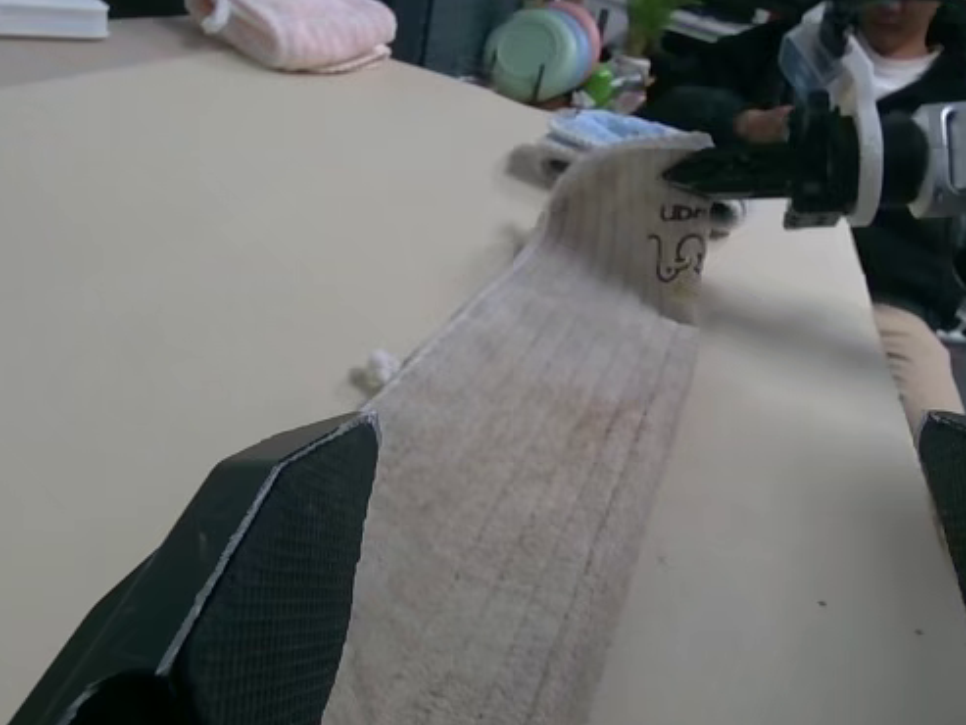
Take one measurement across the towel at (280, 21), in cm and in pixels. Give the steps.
Actual size ≈ 18.1 cm
Opposite edges: (191, 12), (395, 34)
Size in the image = √((395 − 191)² + (34 − 12)²) = 205 px
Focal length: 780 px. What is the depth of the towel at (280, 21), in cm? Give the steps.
Distance from the camera = focal length × actual size ÷ size in the image = 780 × 18.1 ÷ 205 = 68.9 cm
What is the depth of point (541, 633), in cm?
22.3
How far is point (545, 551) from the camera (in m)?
0.248
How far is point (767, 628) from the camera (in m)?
0.256
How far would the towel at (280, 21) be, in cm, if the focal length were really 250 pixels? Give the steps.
Distance from the camera = focal length × actual size ÷ size in the image = 250 × 18.1 ÷ 205 = 22.1 cm
